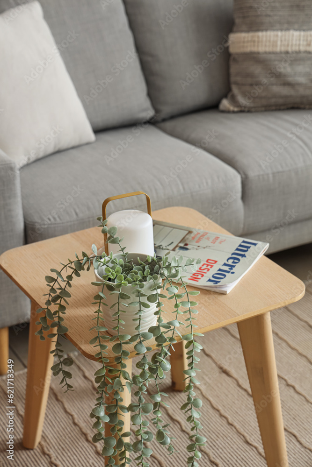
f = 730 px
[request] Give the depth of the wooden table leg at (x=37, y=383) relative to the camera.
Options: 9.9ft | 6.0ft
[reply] 6.0ft
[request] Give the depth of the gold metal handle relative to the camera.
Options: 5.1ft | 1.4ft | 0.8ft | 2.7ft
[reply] 5.1ft
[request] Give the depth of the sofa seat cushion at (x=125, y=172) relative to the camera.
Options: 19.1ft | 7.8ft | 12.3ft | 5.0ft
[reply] 7.8ft
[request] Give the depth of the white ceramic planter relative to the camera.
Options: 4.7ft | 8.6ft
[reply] 4.7ft
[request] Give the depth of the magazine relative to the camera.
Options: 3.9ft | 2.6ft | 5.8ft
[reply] 5.8ft
